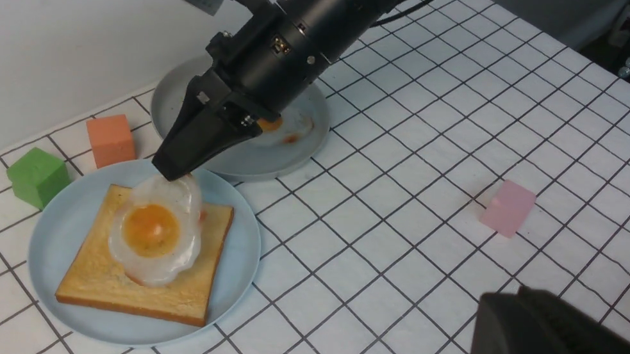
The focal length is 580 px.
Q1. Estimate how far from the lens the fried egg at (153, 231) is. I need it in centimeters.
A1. 44.5 centimeters.

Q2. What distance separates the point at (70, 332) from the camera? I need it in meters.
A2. The camera is 0.439 meters from the point at (70, 332).

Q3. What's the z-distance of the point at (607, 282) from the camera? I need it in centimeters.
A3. The camera is 56.1 centimeters from the point at (607, 282).

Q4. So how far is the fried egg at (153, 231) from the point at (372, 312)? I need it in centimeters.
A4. Straight line: 19.7 centimeters.

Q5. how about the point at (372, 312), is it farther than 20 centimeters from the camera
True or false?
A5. true

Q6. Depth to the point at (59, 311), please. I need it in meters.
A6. The camera is 0.442 meters from the point at (59, 311).

